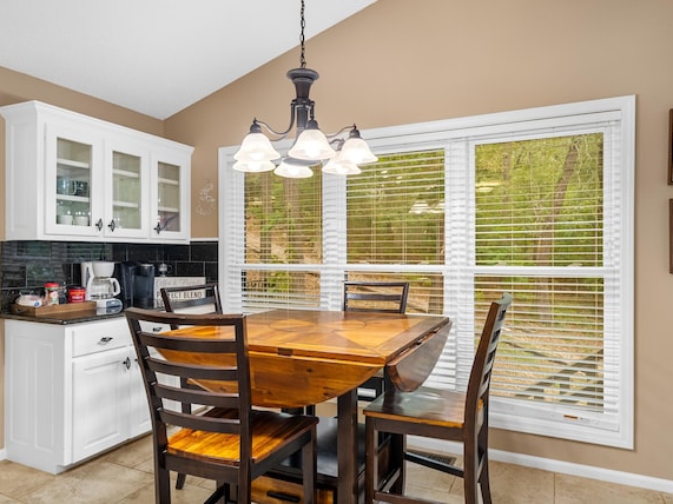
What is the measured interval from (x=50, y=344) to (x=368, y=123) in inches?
89.7

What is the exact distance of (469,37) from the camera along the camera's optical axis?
118 inches

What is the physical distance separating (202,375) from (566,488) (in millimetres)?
2072

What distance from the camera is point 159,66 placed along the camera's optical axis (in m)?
3.33

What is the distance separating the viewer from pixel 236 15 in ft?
10.1

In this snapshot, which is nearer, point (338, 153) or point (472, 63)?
point (338, 153)

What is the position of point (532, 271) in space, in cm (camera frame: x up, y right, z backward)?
(-11, 111, -288)

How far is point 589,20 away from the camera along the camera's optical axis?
2693 millimetres

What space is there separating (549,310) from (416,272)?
81cm

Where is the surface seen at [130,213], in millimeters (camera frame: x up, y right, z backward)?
(257, -1385, -3389)

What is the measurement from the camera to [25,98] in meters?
3.00

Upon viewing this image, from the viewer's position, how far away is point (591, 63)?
2.69 metres

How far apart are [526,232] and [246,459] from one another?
6.68 feet

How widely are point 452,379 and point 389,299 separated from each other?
2.27ft

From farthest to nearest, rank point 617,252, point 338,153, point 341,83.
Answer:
point 341,83 > point 617,252 > point 338,153

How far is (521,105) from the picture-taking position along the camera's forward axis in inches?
113

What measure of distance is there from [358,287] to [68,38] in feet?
7.45

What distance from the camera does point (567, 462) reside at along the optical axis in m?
2.79

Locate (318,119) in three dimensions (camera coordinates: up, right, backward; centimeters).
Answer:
(90, -12, -344)

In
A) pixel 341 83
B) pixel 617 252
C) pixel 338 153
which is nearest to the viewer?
pixel 338 153

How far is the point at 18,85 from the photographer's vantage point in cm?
297

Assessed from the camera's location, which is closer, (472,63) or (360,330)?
(360,330)

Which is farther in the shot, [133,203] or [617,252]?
[133,203]
